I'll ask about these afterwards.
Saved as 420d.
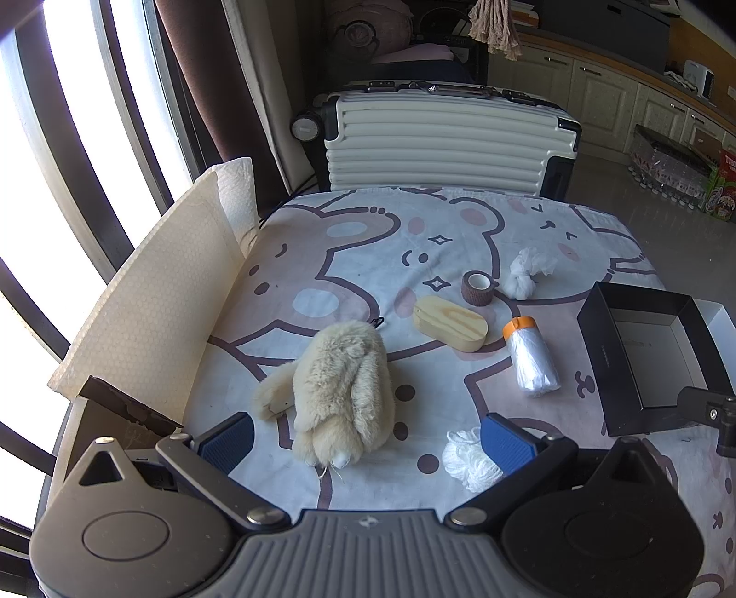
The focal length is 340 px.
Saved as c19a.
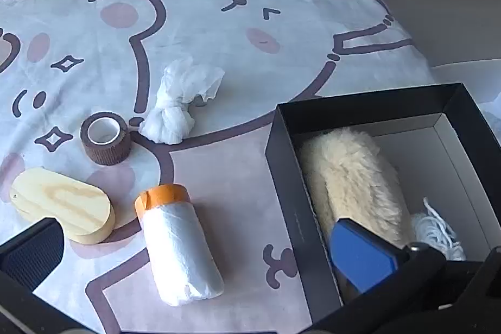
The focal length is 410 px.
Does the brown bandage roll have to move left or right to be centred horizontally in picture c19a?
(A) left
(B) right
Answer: B
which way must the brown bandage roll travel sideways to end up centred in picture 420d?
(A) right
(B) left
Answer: B
